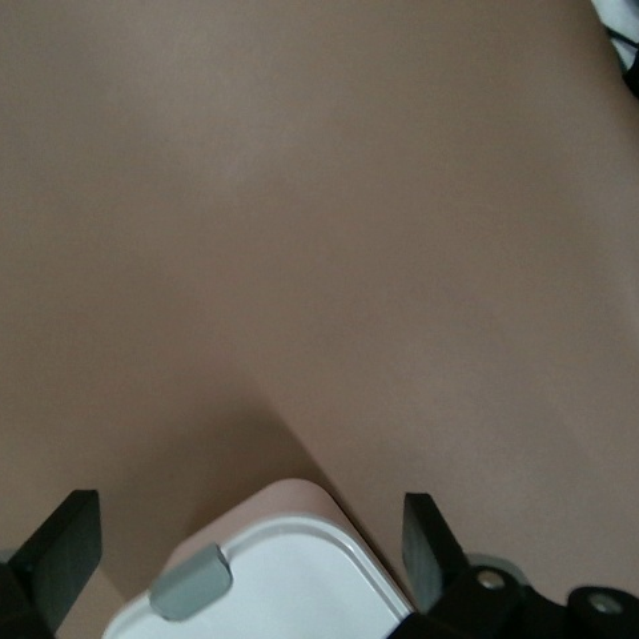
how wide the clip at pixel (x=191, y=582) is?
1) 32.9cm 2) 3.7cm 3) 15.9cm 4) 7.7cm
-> 2)
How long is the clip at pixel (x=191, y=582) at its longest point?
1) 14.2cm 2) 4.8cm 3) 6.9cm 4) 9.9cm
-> 3)
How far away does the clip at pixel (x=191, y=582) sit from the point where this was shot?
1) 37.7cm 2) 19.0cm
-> 1)
